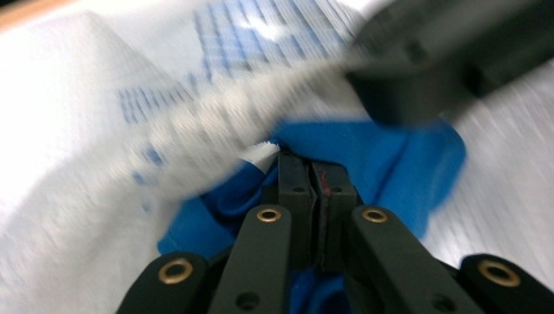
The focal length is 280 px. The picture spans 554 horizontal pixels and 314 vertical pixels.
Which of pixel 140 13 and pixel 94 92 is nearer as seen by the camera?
pixel 94 92

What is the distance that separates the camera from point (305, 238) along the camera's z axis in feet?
0.259

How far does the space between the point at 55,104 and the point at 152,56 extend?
7.9cm

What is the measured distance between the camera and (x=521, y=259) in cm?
15.8

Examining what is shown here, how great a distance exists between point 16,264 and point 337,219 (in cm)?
17.0

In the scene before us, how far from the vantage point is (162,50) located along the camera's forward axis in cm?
24.1

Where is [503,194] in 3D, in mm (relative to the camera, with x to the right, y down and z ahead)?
(142, 23, 177)

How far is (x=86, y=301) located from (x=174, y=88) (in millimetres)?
147

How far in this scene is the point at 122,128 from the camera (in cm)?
19.5

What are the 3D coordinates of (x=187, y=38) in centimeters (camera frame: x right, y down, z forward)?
(-7.9, -10.5, 25.0)

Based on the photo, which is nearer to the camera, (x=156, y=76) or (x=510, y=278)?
(x=510, y=278)

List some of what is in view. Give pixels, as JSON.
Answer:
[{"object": "mesh bag", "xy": [214, 118]}]

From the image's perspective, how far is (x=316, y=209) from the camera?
82 millimetres

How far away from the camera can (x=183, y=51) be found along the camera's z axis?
0.789 ft

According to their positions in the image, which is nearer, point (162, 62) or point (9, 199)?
point (9, 199)

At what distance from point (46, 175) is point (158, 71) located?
107mm

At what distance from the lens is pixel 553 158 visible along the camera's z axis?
0.586ft

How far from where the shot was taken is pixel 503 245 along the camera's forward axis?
6.35 inches
